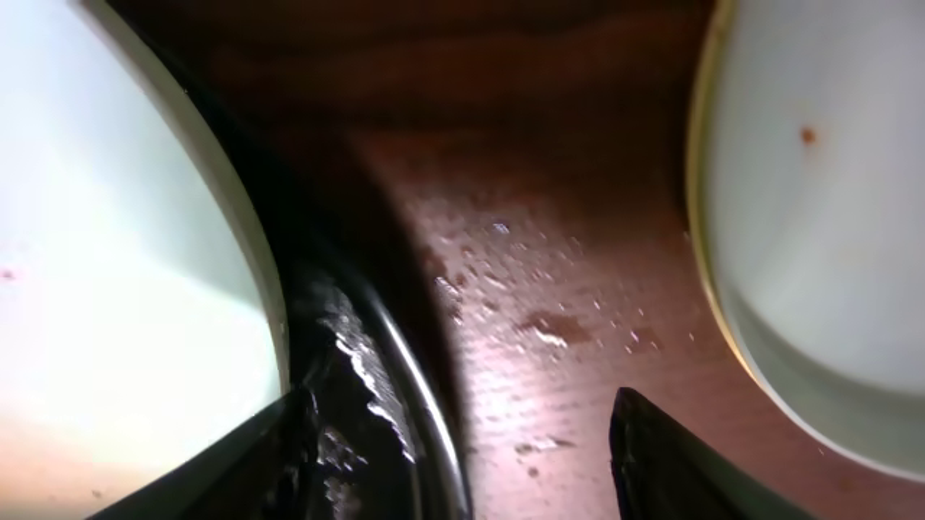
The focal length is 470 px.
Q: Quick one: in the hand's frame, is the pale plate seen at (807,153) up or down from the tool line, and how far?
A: 4.9 cm up
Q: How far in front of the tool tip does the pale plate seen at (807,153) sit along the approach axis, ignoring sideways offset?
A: Approximately 3.6 cm
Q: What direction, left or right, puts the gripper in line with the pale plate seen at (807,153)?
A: Right
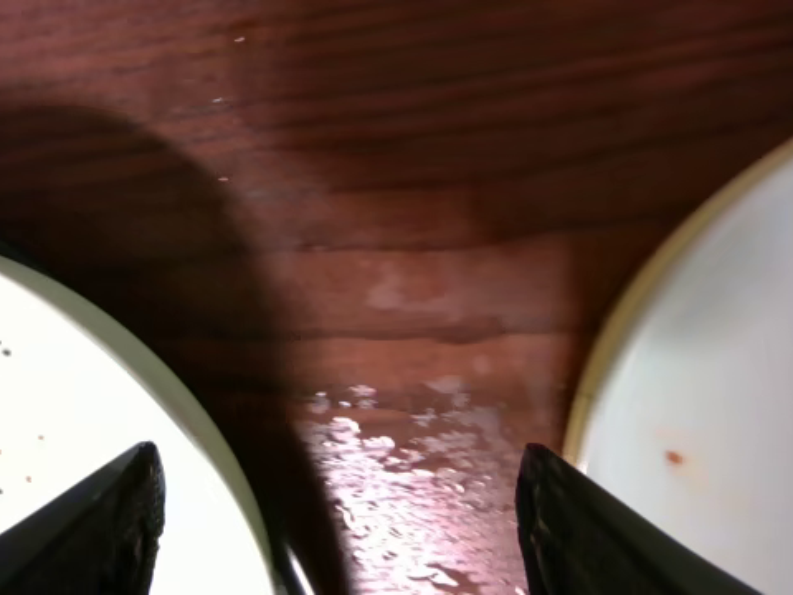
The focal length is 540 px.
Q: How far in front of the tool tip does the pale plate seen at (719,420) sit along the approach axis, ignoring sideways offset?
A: Approximately 3.8 cm
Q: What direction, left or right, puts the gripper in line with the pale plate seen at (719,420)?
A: Right
